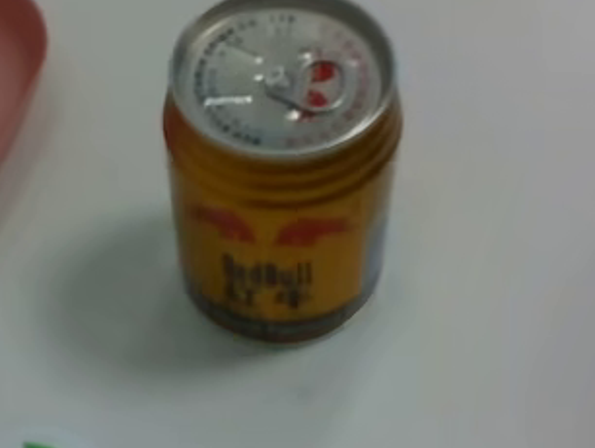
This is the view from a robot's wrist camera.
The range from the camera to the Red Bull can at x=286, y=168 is 27.1 cm.
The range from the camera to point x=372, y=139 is 27.6 cm.
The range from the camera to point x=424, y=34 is 43.1 cm.
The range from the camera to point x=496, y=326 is 35.0 cm.
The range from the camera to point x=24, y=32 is 42.0 cm.
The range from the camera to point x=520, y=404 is 33.6 cm.
